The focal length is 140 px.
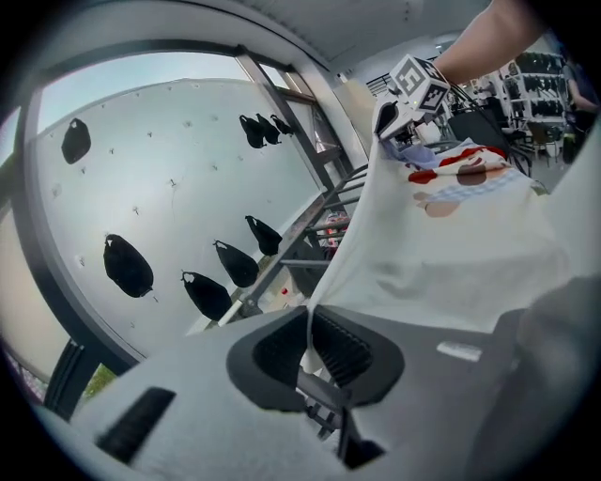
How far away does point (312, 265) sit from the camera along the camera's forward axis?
23.9 centimetres

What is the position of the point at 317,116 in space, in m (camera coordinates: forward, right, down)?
(1.548, 0.183, -1.612)

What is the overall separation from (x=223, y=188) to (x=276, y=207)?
336 millimetres

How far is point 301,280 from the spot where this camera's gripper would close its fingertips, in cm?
52.2

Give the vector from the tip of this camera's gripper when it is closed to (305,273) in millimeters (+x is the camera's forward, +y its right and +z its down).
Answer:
(492, -1, 106)

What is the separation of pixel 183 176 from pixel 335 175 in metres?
1.77

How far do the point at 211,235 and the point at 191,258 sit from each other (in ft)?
0.44

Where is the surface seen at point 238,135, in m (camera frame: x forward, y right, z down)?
(0.711, -0.395, -0.617)

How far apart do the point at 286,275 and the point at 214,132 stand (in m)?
0.88

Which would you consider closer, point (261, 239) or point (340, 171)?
point (261, 239)

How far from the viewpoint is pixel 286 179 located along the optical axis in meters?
0.97

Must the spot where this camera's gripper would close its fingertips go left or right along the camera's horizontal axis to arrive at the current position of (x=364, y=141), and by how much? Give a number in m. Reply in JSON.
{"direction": "right", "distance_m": 0.770}

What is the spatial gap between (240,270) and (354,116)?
2.06 metres

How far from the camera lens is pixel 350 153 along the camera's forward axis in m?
1.72

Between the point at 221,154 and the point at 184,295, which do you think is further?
the point at 221,154

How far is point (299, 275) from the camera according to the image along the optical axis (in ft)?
2.00

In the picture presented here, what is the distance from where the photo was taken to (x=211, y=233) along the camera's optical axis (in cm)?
56.7

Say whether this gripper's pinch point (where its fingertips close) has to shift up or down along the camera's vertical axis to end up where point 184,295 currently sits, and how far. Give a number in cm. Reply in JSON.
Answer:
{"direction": "down", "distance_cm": 17.8}

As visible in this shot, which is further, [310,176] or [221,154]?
[310,176]

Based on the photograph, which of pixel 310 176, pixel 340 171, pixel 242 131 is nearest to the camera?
pixel 242 131

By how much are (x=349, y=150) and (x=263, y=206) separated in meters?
1.59

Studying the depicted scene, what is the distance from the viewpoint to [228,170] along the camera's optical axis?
2.152 ft

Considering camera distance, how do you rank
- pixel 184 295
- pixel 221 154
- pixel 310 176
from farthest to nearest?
pixel 310 176 > pixel 221 154 > pixel 184 295

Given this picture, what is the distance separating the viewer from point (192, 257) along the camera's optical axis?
0.49 metres

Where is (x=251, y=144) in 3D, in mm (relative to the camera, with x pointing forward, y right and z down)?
(770, -332, -585)

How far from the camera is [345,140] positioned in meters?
1.64

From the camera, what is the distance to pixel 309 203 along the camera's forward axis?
1127 mm
